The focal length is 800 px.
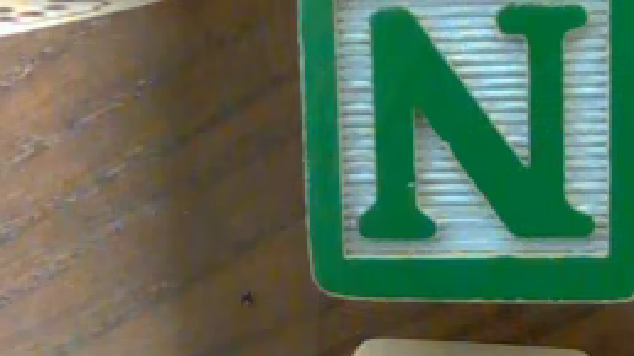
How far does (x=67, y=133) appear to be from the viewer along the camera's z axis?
10.9cm

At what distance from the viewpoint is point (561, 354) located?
0.093 metres

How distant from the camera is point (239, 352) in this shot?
107 mm

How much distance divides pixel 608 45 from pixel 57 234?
0.077m

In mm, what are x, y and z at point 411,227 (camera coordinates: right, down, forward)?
(8, 4, 67)

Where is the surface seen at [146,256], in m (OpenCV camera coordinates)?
(-0.021, 0.010, 0.108)

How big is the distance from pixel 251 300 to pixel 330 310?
10 mm

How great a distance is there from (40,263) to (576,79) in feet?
0.253

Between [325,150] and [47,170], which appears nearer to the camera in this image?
[325,150]

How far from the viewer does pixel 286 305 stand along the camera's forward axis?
10.4 centimetres

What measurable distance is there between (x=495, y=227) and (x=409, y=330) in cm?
3.8

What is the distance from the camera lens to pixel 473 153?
65 mm

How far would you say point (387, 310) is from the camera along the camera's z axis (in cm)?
10.1

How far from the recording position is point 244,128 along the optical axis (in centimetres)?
10.3

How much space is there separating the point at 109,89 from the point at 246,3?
0.069ft

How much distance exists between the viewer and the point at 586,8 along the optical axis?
6.2cm

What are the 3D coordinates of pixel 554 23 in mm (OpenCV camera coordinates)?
(19, -13, 62)

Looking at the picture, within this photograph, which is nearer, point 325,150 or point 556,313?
point 325,150

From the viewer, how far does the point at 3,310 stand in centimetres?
11.4

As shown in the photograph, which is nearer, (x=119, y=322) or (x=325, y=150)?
(x=325, y=150)
